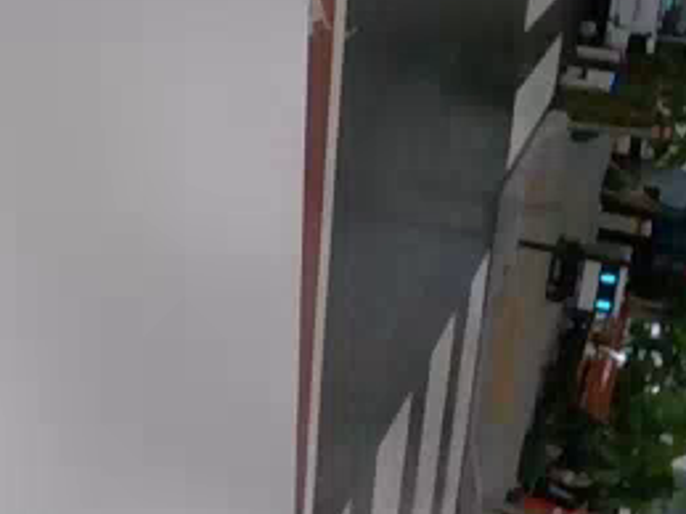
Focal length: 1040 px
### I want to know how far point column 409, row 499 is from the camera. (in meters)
6.05 m

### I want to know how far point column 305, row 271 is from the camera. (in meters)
3.46 m

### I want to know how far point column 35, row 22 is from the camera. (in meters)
0.32 m

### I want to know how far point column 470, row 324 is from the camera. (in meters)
6.83 m

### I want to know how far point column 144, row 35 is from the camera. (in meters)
0.39 m

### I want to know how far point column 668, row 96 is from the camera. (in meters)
8.98 m

